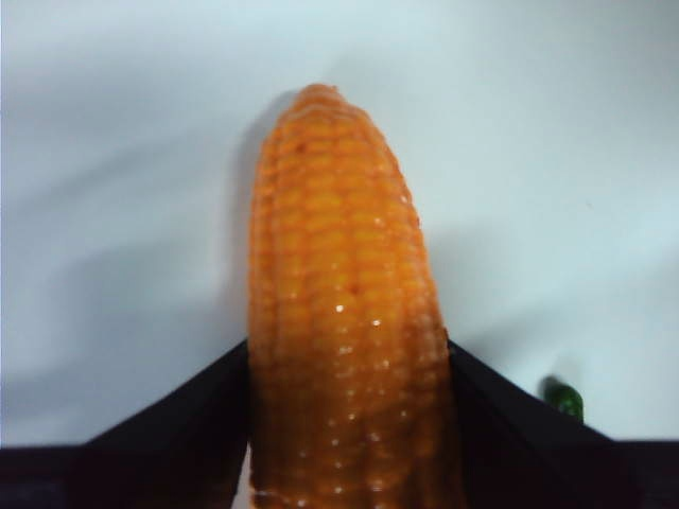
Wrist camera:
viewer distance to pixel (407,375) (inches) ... 3.8
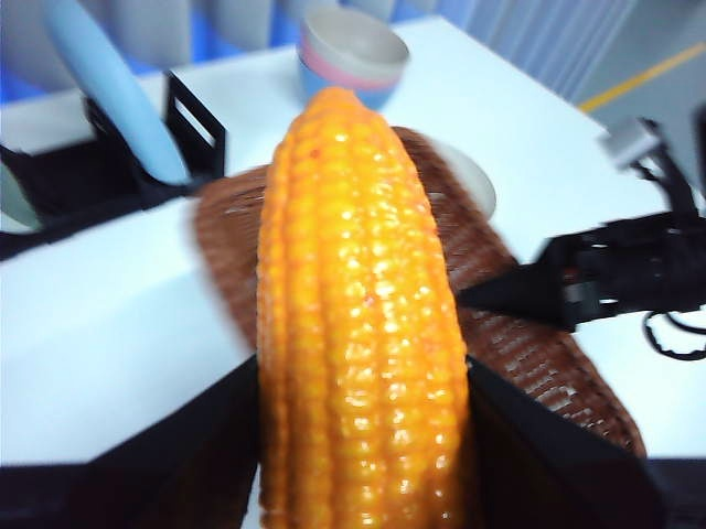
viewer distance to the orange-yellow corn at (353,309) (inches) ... 3.8
